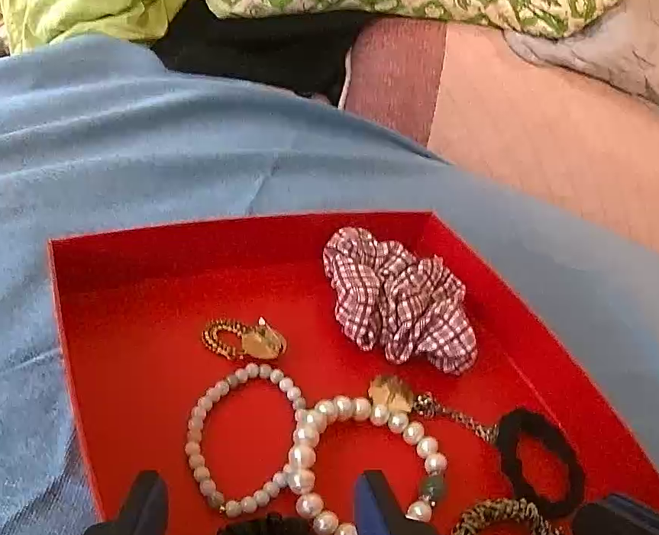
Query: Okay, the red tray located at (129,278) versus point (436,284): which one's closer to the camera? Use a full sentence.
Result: Looking at the red tray located at (129,278) and point (436,284), the camera sits closer to the red tray located at (129,278).
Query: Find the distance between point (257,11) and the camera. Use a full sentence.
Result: In this image, the depth of point (257,11) is roughly 51.6 centimeters.
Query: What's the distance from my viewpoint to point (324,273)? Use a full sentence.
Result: The estimated depth of point (324,273) from the camera is 27.8 centimeters.
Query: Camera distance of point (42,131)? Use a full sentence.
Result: As far as I can tell, point (42,131) is 31.9 centimeters from the camera.
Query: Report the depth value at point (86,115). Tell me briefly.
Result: The camera is separated from point (86,115) by 35.4 centimeters.
